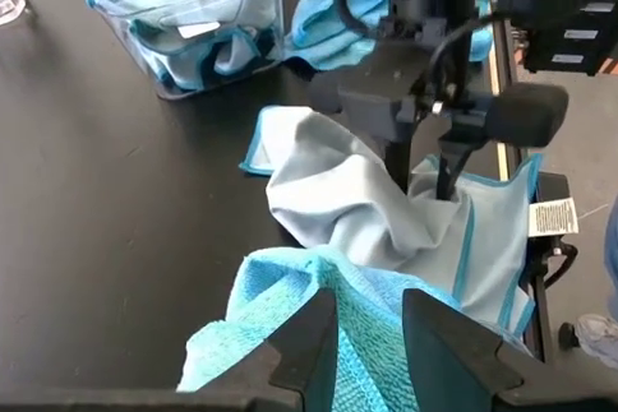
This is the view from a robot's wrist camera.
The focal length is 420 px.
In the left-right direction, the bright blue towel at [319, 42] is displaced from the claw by 1 in to the left.
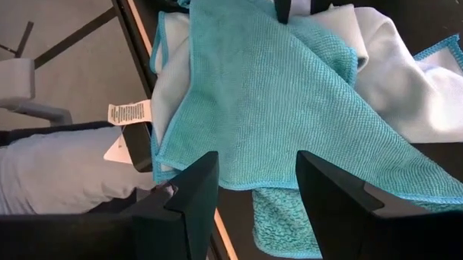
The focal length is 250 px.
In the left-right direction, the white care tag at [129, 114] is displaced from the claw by 4 in to the left.
